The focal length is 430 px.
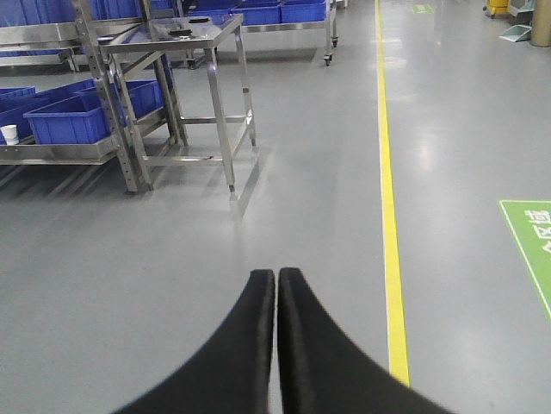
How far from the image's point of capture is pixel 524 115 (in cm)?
276.9

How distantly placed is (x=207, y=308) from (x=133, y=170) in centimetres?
102.4

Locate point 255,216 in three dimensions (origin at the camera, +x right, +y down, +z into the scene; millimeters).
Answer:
(-97, 108, 2011)

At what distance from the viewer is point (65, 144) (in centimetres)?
204.7

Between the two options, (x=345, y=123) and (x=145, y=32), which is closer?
(x=145, y=32)

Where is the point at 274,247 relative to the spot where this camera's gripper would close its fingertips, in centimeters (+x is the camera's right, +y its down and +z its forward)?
(-0.7, 19.7, 167.5)

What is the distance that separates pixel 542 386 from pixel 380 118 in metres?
2.014

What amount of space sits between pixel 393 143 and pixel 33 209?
2.049 meters

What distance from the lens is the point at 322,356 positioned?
0.246ft

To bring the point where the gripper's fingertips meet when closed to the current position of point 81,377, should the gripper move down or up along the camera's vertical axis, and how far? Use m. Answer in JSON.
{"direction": "down", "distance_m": 0.479}

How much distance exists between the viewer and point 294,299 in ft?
0.321

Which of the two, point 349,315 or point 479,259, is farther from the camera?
point 479,259

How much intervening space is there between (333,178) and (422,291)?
34.90 inches

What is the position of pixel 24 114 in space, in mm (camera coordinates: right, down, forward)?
(-1194, -380, 2037)

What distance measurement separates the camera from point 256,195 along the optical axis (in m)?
2.178

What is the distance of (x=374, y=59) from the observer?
415.6 centimetres

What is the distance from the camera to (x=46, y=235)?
2.049 m

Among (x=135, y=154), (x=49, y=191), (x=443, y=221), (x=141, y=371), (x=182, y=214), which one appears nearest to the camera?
(x=141, y=371)

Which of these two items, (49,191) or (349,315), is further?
(49,191)

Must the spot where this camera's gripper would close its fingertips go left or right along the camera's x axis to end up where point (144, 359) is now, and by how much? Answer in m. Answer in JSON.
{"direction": "left", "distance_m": 0.375}

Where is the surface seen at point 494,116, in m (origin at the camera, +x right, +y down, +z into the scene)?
(1.421, -0.509, 2.790)

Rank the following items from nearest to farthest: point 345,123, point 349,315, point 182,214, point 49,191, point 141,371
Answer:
point 141,371 < point 349,315 < point 182,214 < point 49,191 < point 345,123

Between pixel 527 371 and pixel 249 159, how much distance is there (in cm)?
173.3

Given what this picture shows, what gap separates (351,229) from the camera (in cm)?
185.9

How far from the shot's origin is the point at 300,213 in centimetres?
200.4

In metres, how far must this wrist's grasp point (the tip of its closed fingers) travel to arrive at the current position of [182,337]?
1.255

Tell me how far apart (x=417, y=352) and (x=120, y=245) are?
1.304 m
